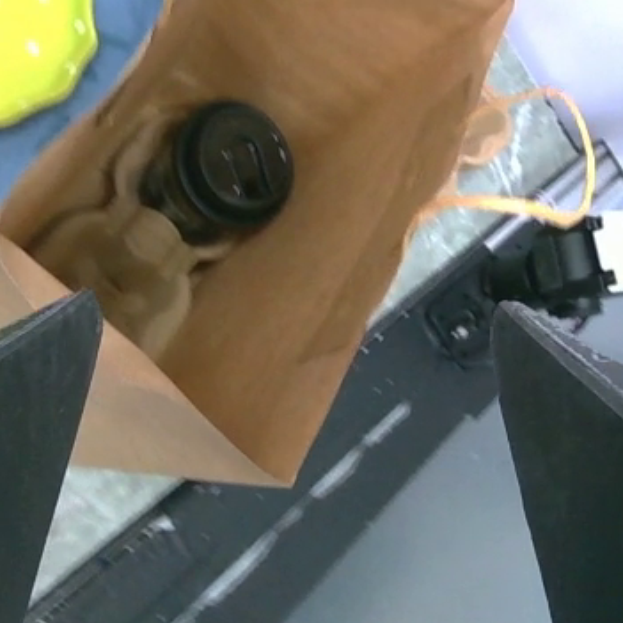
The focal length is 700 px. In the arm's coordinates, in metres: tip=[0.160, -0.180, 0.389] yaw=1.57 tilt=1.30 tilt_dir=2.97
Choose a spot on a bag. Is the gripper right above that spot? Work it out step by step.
Bag: pixel (341, 15)
Spot straight below the gripper: (17, 432)
Gap right in the picture ≈ 0.106 m
Gap up in the picture ≈ 0.224 m
Picture right, in the arm's axes = (cos(yaw), sin(yaw)) = (cos(1.57), sin(1.57)) = (0.001, 1.000)
Picture up, in the arm's axes = (-sin(yaw), cos(yaw)) = (-1.000, 0.001)
Move = gap right · picture right + gap up · picture up = 0.106 · (0.001, 1.000) + 0.224 · (-1.000, 0.001) = (-0.224, 0.106) m
Goal = tip + move = (0.160, -0.180) + (-0.224, 0.106) = (-0.064, -0.074) m
Distance to move = √((-0.224)² + 0.106²) = 0.248 m
Lined up (within 0.02 m)? 0.248 ≥ 0.02, so no
